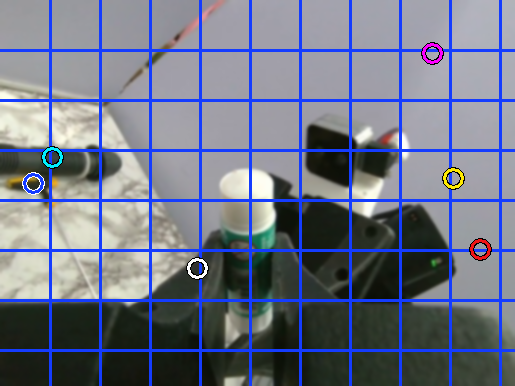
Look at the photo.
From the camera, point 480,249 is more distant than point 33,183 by 11.1 centimetres.
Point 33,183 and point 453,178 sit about 74.5 centimetres from each other.
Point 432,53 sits 66.5 centimetres from the camera.
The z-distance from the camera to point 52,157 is 58.0 centimetres.
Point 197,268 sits 10.0 centimetres from the camera.
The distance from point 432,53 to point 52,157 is 70.7 centimetres.
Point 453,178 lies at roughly 67.6 centimetres from the camera.
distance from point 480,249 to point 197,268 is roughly 73.7 centimetres
